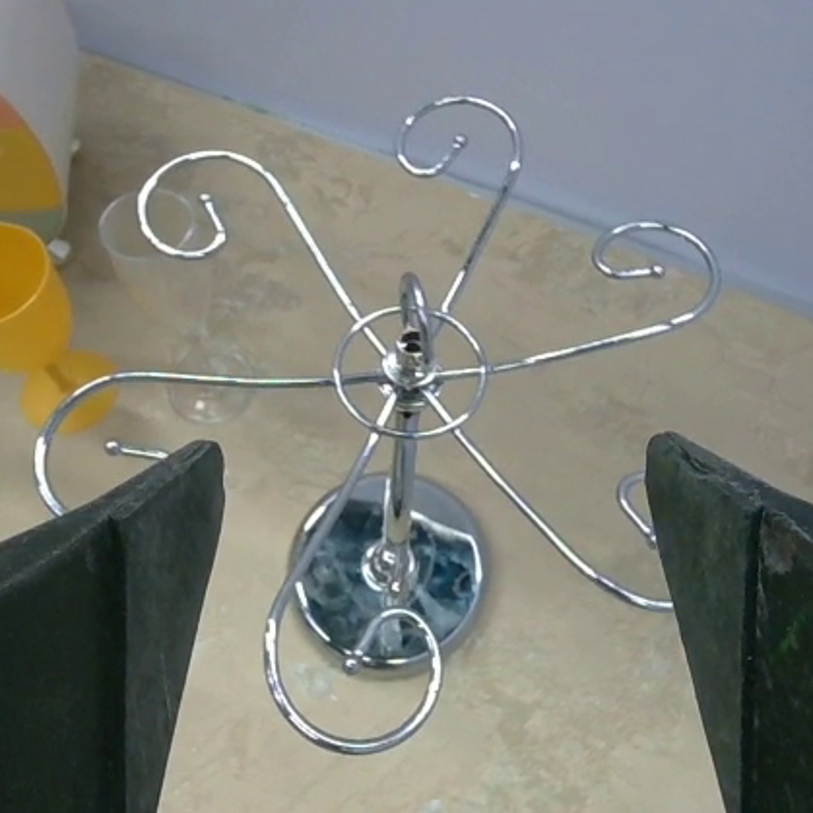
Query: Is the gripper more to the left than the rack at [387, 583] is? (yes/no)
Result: No
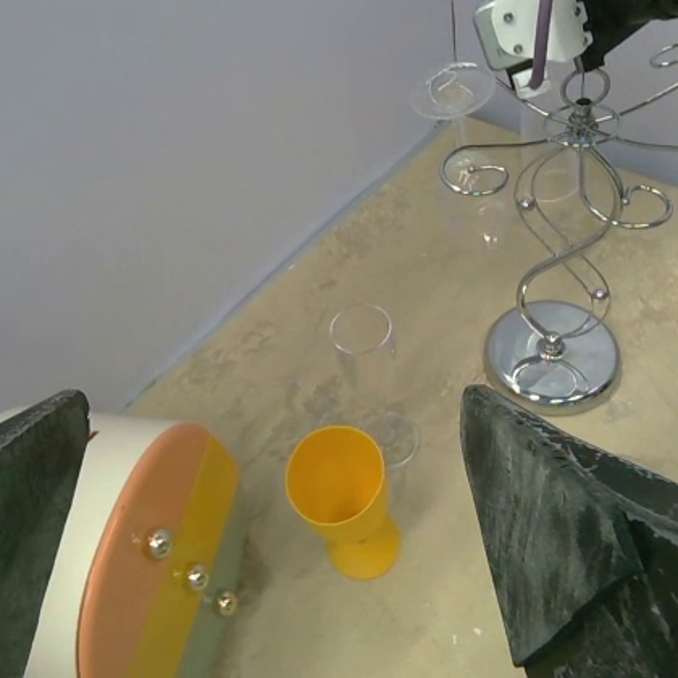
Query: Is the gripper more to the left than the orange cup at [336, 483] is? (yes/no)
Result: Yes
